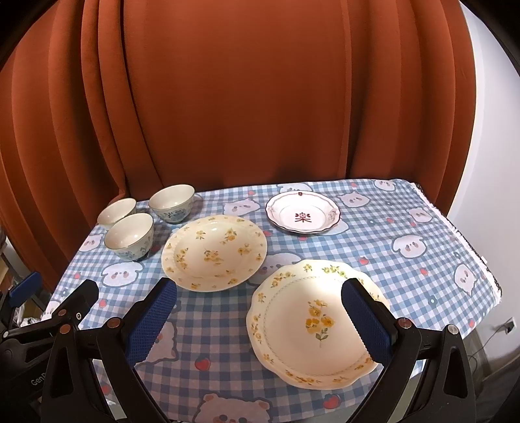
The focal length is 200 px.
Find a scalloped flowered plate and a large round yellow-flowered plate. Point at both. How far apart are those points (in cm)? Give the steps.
Scalloped flowered plate: pixel (308, 322), depth ≈ 26.5 cm
Large round yellow-flowered plate: pixel (214, 251), depth ≈ 39.9 cm
Gap in the image plane ≈ 18.8 cm
Depth gap = 39.9 - 26.5 = 13.4 cm
Total distance = √(gap in the image plane² + depth gap²) = √(18.8² + 13.4²) = 23.1 cm
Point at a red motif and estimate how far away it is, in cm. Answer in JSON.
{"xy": [303, 215], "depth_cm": 48.0}
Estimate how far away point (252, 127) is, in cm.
50.5
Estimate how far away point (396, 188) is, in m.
0.585
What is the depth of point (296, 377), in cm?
18.3
